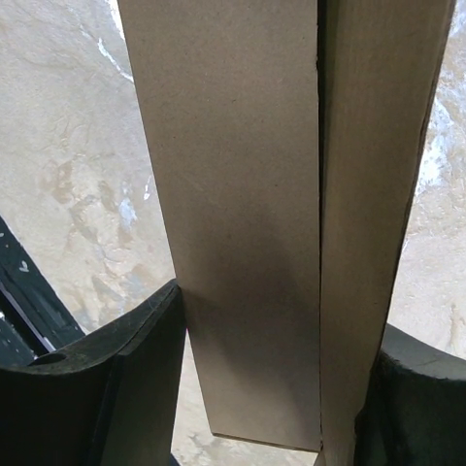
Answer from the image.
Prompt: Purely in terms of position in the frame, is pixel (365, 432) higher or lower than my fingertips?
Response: Lower

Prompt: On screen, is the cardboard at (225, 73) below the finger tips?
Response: No

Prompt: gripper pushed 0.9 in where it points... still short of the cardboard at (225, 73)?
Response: No

